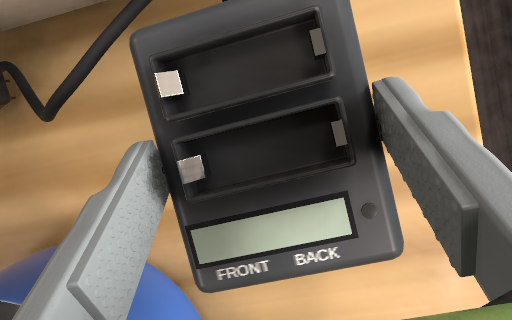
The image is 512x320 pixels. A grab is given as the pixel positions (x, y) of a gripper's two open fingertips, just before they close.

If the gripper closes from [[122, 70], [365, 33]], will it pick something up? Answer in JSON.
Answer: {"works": true}

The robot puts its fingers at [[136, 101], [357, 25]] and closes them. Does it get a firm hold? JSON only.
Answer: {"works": true}

